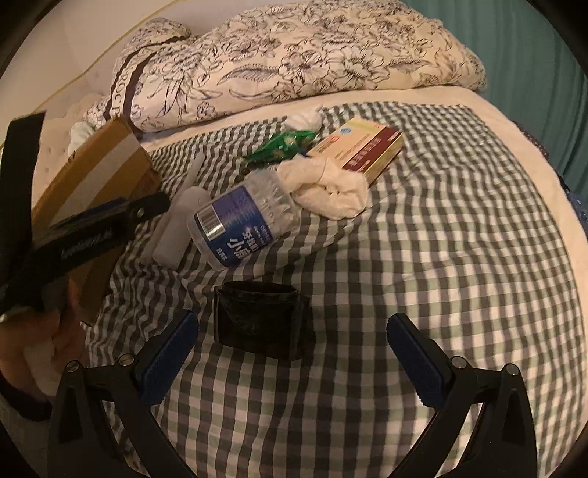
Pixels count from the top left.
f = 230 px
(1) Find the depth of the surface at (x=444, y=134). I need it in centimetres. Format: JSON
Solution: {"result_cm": 24.5}
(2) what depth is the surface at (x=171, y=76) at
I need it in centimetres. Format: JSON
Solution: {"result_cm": 36.3}
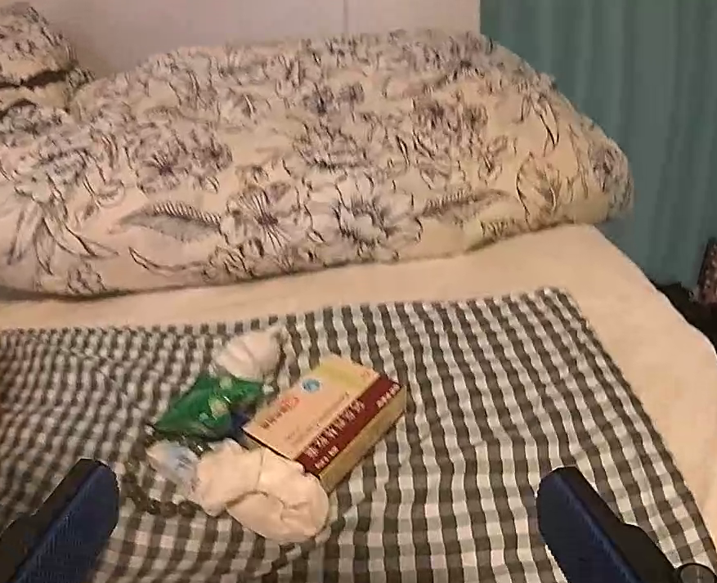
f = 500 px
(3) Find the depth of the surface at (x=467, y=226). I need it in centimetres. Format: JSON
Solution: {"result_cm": 61.6}
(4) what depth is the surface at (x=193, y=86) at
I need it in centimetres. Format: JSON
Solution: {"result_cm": 71.0}
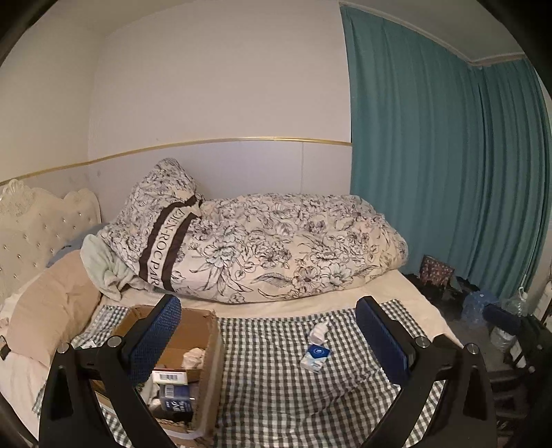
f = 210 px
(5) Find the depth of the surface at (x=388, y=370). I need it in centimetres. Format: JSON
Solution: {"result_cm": 6.7}
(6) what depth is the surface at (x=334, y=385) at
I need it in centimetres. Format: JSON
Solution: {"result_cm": 38.6}
